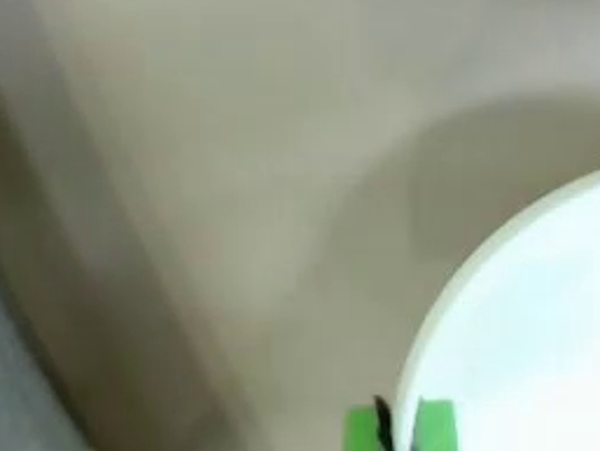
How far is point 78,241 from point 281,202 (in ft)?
0.15

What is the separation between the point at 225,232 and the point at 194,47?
0.04 meters

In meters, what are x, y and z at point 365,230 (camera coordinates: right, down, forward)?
(0.013, 0.001, 0.175)

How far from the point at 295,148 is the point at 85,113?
43 mm

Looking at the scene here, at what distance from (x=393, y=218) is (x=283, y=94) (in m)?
0.03

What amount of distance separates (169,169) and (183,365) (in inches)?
1.84

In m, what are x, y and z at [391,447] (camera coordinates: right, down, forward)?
(0.014, 0.034, 0.128)

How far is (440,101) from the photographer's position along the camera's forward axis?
0.16m

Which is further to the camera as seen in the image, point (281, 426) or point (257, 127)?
point (281, 426)

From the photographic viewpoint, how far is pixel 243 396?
19.2 cm

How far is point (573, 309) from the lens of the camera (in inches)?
5.77

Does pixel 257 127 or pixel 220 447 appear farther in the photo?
pixel 220 447

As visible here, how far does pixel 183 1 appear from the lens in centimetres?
15.6

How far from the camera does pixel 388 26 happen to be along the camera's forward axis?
0.16m

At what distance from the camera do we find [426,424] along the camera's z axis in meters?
0.12

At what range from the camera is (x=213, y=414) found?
0.636ft

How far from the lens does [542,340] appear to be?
0.15 metres

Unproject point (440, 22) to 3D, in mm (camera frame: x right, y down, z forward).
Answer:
(27, -39, 157)

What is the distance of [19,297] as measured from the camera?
7.16 inches

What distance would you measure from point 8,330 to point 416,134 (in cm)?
9.9

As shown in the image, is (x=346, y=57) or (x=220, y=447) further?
(x=220, y=447)
